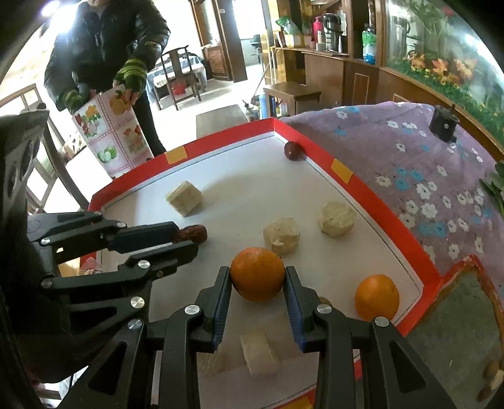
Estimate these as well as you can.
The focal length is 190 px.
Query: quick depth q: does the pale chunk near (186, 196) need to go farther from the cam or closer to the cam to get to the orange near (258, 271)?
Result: Closer
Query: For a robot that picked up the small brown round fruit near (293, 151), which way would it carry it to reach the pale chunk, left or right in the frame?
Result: Left
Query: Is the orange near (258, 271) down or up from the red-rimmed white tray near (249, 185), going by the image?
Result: Down
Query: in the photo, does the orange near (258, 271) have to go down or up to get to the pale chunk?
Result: Up
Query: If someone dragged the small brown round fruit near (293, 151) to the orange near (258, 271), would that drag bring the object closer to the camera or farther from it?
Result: Closer
